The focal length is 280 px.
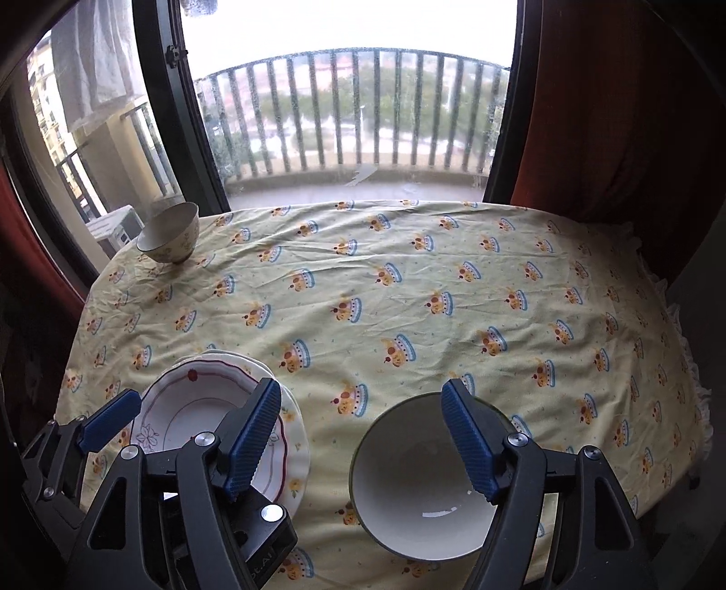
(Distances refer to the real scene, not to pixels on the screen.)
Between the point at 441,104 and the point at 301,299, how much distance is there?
52.6cm

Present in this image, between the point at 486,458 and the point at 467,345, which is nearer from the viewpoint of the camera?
the point at 486,458

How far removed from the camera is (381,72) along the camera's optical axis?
0.426 metres

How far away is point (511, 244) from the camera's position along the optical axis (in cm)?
41.6

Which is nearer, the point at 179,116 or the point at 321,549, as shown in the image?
the point at 321,549

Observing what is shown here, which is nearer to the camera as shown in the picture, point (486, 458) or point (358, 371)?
point (486, 458)

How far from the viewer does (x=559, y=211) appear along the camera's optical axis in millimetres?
468

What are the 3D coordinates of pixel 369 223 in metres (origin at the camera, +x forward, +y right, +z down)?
(0.443, 0.015, -0.143)

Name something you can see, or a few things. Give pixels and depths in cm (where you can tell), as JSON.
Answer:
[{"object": "large bowl", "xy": [418, 480]}, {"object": "small cream bowl", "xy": [168, 233], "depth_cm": 40.7}]

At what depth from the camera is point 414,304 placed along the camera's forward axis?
34.8 centimetres

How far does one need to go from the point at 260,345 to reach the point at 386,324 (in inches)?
5.95

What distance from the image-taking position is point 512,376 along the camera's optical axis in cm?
28.5

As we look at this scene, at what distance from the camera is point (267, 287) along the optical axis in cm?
37.2

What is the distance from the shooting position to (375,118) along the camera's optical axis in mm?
517

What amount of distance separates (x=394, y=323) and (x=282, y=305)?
14.4cm

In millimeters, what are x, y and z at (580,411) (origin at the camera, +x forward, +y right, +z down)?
(248, 269, 123)

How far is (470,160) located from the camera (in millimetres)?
585

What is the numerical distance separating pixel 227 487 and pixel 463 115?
710 mm
